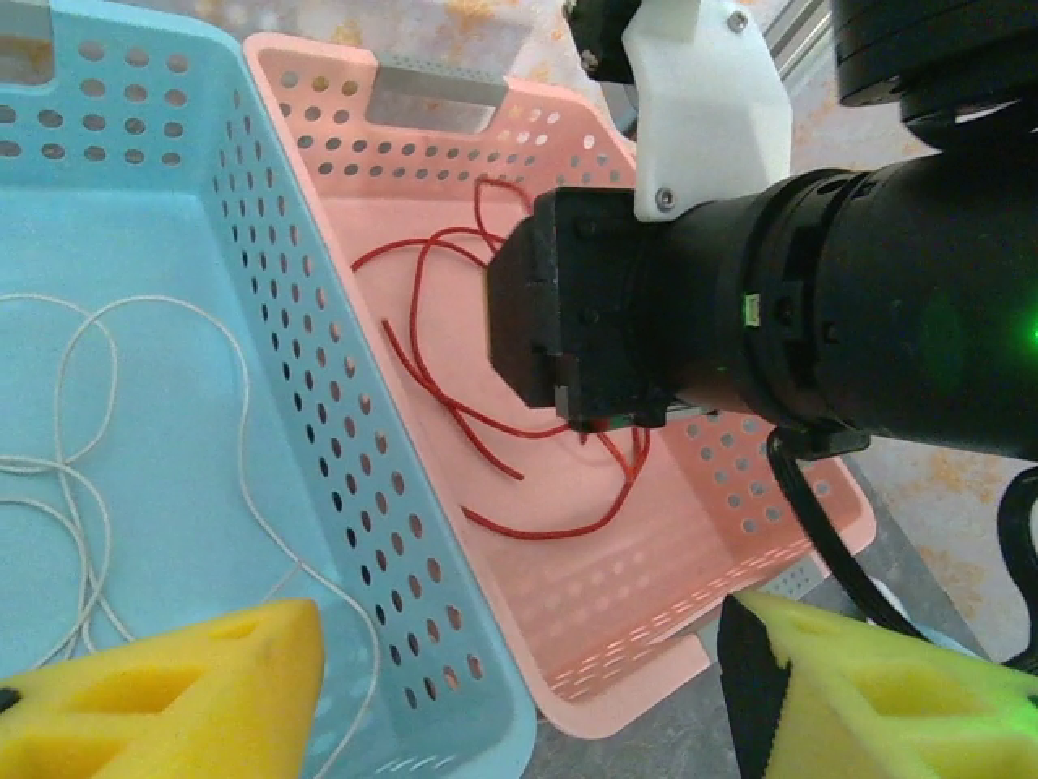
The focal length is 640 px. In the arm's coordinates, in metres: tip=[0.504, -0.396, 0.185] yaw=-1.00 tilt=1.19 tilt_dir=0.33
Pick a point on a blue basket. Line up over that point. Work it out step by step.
Blue basket: at (292, 406)
Where the gripper would land: (277, 771)
Error right in the picture ≈ -0.026 m, after correcting for the viewing angle (in raw pixels, the point is right of the landing spot)
Error up in the picture ≈ 0.126 m
Picture right, in the arm's axes = (cos(yaw), sin(yaw)) = (cos(-1.00), sin(-1.00)) = (0.540, -0.841)
Picture up, in the arm's axes = (-sin(yaw), cos(yaw)) = (0.841, 0.540)
Move = error right * picture right + error up * picture up = -0.026 * (0.540, -0.841) + 0.126 * (0.841, 0.540) = (0.092, 0.090) m
Target = tip + move = (0.504, -0.396) + (0.092, 0.090) = (0.596, -0.306) m
Distance to move = sqrt(0.092^2 + 0.090^2) = 0.129 m
Lined up before moving (within 0.02 m)? 0.129 >= 0.02, so no
